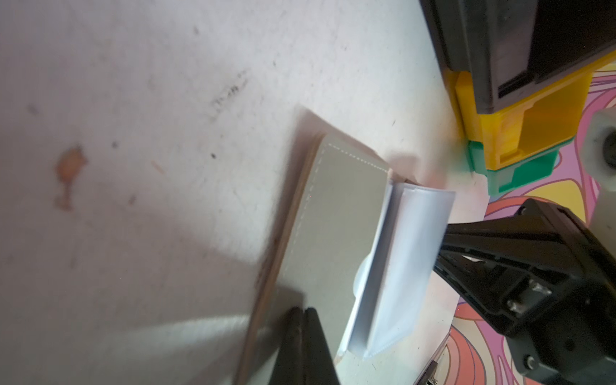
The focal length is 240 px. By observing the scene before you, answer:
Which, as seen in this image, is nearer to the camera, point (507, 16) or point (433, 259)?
point (507, 16)

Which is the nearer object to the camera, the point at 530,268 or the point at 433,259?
the point at 530,268

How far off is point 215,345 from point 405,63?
0.449 ft

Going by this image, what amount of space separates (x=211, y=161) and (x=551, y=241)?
0.663ft

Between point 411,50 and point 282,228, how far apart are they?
0.107m

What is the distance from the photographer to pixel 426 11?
0.124 meters

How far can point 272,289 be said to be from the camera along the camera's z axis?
0.083m

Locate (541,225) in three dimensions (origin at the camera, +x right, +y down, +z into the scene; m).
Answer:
(0.148, 0.019, 0.157)

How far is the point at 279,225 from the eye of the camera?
82mm

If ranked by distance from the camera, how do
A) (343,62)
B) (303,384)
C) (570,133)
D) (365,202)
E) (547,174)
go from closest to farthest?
(303,384)
(343,62)
(365,202)
(570,133)
(547,174)

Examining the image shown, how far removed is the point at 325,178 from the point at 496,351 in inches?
32.02

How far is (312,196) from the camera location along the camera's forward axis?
84 millimetres

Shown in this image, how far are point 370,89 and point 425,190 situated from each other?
71 millimetres

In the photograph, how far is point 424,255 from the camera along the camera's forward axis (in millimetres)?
164

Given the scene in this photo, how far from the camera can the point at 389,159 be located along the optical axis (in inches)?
5.22

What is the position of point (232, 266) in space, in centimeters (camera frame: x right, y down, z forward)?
(-2.3, 2.1, 7.2)

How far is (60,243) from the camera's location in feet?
0.138

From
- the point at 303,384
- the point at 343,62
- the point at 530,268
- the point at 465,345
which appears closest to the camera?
the point at 303,384

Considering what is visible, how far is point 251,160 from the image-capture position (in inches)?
2.63

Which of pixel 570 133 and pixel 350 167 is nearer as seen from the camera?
pixel 350 167

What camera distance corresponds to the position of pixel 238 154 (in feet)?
0.208

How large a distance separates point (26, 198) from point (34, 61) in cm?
2.0

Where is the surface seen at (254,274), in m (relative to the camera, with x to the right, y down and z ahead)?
(-0.018, 0.025, 0.080)
